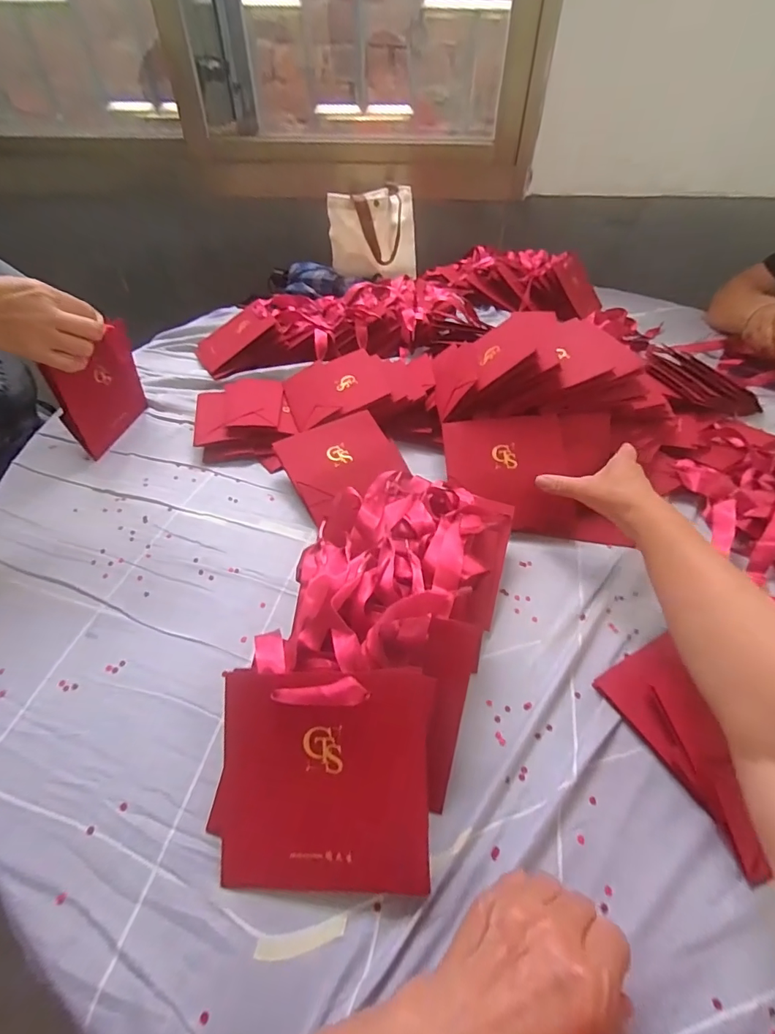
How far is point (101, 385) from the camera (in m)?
0.588
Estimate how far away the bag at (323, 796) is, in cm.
30.3
